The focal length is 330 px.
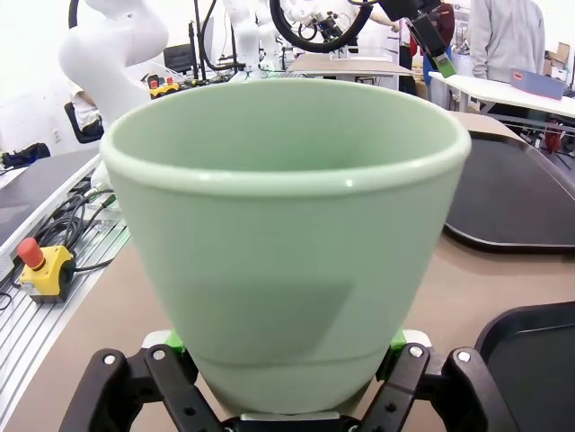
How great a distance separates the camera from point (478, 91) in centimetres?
102.8

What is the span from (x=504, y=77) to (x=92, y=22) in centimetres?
185.8

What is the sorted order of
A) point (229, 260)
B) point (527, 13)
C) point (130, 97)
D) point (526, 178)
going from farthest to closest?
point (527, 13)
point (130, 97)
point (526, 178)
point (229, 260)

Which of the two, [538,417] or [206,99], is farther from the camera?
[538,417]

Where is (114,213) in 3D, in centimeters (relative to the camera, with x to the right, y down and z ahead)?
(-35.4, -2.2, 59.4)

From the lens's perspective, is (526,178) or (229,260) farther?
(526,178)

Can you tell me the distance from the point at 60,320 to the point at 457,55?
4.09 m

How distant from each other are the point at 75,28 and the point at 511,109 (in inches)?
63.12

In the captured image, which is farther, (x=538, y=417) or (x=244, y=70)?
(x=244, y=70)

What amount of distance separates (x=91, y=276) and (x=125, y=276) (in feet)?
0.91

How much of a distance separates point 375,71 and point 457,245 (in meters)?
1.33

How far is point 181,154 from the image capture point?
10.4cm

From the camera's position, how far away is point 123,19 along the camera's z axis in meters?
0.47

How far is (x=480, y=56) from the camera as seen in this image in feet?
4.56

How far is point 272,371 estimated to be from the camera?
8.1cm

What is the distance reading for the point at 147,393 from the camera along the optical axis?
95 millimetres

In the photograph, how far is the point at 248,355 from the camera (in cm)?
7.7

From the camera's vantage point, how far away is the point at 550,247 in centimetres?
24.2

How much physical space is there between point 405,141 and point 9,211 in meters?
0.86

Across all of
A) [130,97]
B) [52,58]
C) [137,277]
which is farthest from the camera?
[52,58]

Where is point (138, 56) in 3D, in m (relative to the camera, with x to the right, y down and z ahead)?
(-0.294, -0.329, 0.528)

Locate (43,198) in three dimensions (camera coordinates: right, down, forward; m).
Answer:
(-0.573, -0.061, 0.603)

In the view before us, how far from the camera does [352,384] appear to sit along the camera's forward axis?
3.78 inches
